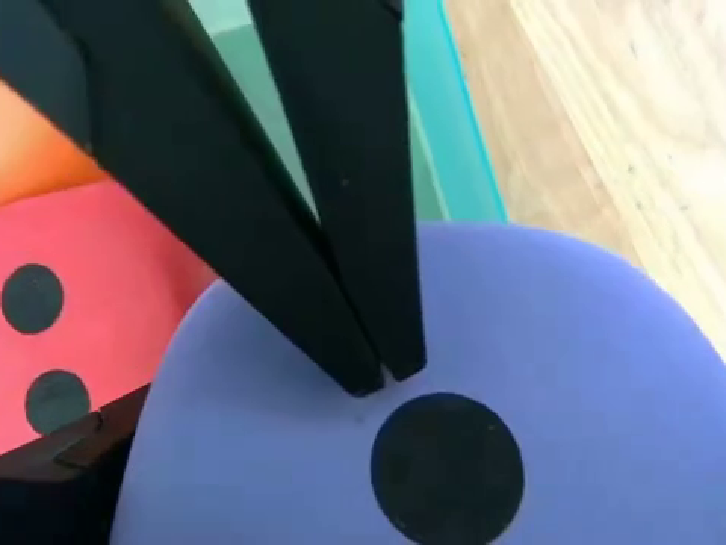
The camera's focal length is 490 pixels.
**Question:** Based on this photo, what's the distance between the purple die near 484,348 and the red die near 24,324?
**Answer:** 12 cm

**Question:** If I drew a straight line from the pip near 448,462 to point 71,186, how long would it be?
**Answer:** 14 cm

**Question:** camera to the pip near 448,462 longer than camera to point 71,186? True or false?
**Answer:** False

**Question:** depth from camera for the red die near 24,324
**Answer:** 13 cm

